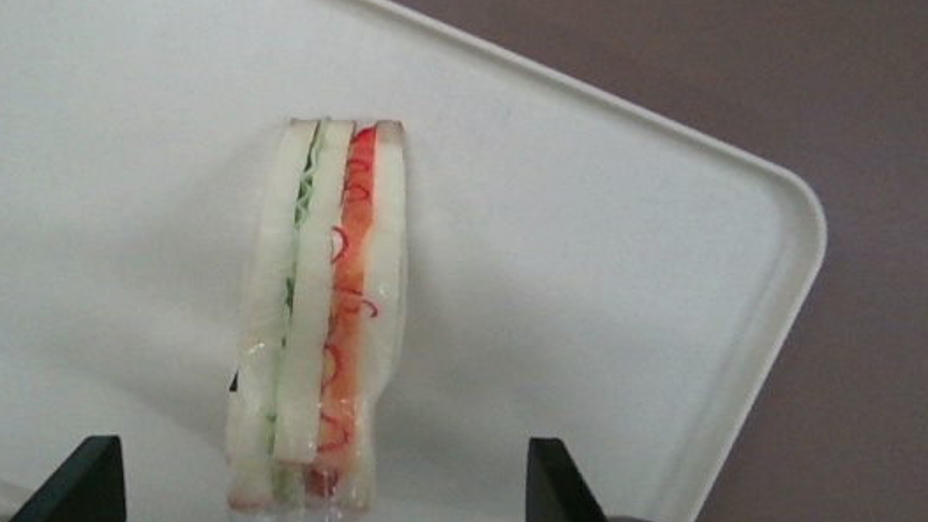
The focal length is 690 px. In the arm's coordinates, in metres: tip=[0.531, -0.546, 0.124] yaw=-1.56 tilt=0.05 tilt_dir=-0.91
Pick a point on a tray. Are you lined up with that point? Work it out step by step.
Tray: at (78, 147)
Spot straight below the gripper: (335, 382)
Error right in the image ≈ -0.101 m
Error up in the image ≈ 0.071 m
Image right, in the arm's axes = (cos(yaw), sin(yaw)) = (cos(-1.56), sin(-1.56)) = (0.011, -1.000)
Image up, in the arm's axes = (-sin(yaw), cos(yaw)) = (1.000, 0.011)
Move = error right × image right + error up × image up = -0.101 × (0.011, -1.000) + 0.071 × (1.000, 0.011) = (0.070, 0.102) m
New position = tip + move = (0.531, -0.546) + (0.070, 0.102) = (0.601, -0.444) m
Length of the move = √(0.070² + 0.102²) = 0.124 m
Lined up (within 0.02 m)? 0.124 ≥ 0.02, so no
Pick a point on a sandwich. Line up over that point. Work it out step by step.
Sandwich: at (323, 323)
Spot straight below the gripper: (335, 382)
Error right in the image ≈ -0.003 m
Error up in the image ≈ 0.017 m
Image right, in the arm's axes = (cos(yaw), sin(yaw)) = (cos(-1.56), sin(-1.56)) = (0.011, -1.000)
Image up, in the arm's axes = (-sin(yaw), cos(yaw)) = (1.000, 0.011)
Move = error right × image right + error up × image up = -0.003 × (0.011, -1.000) + 0.017 × (1.000, 0.011) = (0.017, 0.003) m
New position = tip + move = (0.531, -0.546) + (0.017, 0.003) = (0.548, -0.543) m
Length of the move = √(0.017² + 0.003²) = 0.017 m
Already lined up (within 0.02 m)? 0.017 < 0.02, so yes
